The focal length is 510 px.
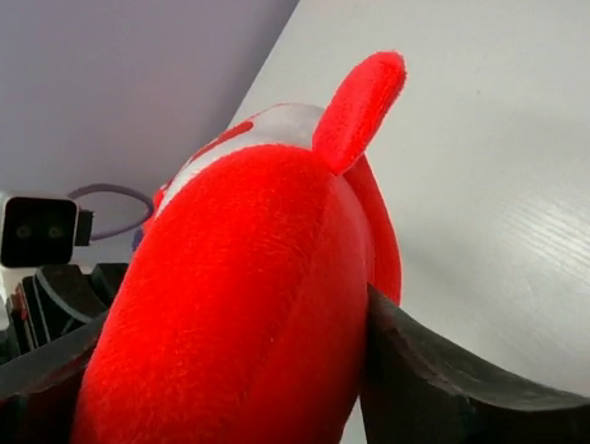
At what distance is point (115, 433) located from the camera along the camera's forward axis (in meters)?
0.07

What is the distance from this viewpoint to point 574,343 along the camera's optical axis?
32.1 cm

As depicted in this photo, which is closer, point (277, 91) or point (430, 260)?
point (430, 260)

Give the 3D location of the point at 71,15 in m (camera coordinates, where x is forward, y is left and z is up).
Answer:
(0.640, 0.289, 0.267)

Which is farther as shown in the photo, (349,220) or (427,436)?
(349,220)

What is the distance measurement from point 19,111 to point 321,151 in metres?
0.68

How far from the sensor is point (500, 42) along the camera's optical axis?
1.447ft

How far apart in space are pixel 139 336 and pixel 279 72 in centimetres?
66.6

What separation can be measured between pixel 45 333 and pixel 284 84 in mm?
512

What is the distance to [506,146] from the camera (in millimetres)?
404

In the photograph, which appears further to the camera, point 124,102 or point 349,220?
point 124,102

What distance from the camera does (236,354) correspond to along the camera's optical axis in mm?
82

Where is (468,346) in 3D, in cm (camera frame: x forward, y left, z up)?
(37.3, -12.7, -9.1)

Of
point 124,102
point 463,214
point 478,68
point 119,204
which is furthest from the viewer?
point 119,204

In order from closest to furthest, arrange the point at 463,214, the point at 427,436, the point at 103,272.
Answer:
the point at 427,436 < the point at 103,272 < the point at 463,214

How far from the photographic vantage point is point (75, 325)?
24.2 centimetres

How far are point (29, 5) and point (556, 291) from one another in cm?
65.7

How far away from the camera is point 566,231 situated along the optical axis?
13.68 inches

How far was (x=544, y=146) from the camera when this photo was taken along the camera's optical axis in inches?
14.93

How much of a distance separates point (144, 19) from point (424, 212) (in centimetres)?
47.9

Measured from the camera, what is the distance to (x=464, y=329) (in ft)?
1.24

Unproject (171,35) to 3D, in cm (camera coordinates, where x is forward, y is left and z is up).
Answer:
(70.5, 17.4, 26.3)

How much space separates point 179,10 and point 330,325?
0.69 metres
